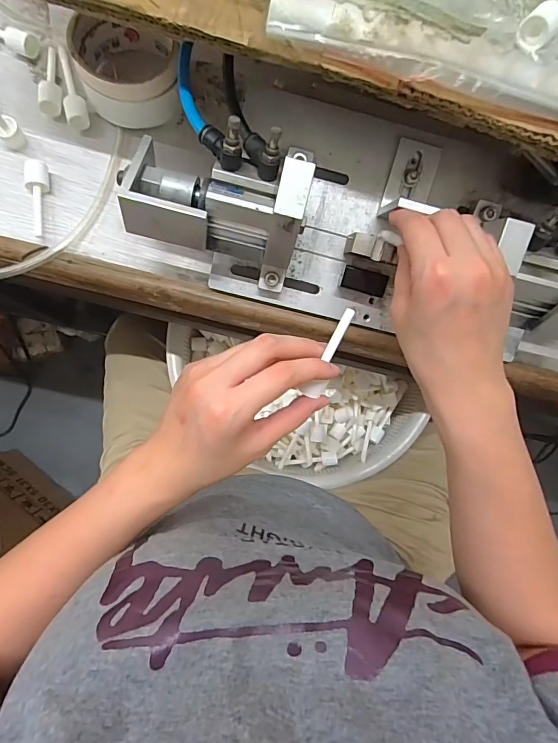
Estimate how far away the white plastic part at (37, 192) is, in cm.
35.9
